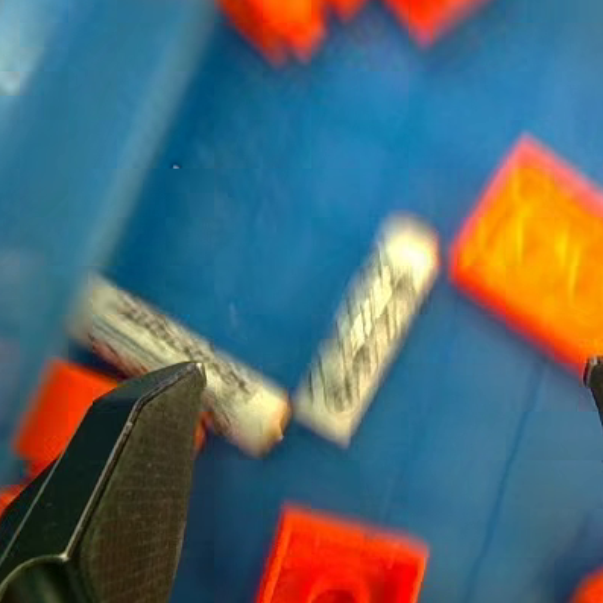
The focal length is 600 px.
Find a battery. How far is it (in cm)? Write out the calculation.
Pixel: (117, 324)
Endpoints: (84, 304), (283, 432)
Size in pixels = sqrt((283 - 84)^2 + (432 - 304)^2) = 237 px
True size ≈ 4.7 cm
Distance from the camera = focal length * true size / size in pixels = 600 * 4.7 / 237 = 11.9 cm
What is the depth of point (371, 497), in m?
0.13
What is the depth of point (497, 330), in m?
0.14
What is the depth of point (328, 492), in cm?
12.6
